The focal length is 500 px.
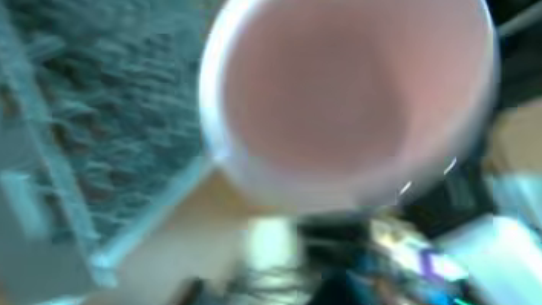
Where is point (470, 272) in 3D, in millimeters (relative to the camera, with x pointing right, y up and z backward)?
(138, -83, -344)

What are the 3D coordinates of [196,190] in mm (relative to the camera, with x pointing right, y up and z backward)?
(-120, -62, -791)

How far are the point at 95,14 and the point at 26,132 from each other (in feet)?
0.881

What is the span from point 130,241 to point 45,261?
160 millimetres

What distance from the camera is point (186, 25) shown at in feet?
2.542

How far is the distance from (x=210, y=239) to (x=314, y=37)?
66.5cm

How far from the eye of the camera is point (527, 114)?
86.5 cm

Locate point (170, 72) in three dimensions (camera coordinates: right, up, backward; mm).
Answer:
(-143, 111, -708)

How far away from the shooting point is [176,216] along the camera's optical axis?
2.327 feet

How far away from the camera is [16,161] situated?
1.190 feet

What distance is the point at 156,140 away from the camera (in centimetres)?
63.9

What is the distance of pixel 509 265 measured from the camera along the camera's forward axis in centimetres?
34.1

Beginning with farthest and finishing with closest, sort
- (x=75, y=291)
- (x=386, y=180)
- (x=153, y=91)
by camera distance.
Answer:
(x=153, y=91) → (x=75, y=291) → (x=386, y=180)

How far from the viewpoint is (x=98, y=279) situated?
381 mm

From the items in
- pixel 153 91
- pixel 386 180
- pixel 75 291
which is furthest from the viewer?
pixel 153 91

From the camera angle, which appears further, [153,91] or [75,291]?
[153,91]

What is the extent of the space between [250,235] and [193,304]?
0.312 meters

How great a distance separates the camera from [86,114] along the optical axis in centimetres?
53.3

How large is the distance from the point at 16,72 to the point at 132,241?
0.255 metres

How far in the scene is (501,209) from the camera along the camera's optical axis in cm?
32.9

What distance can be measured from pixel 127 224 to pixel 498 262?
1.233 feet
